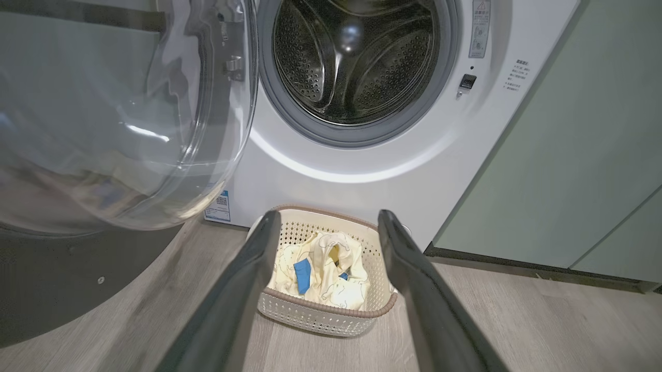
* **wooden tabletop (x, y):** No wooden tabletop visible.
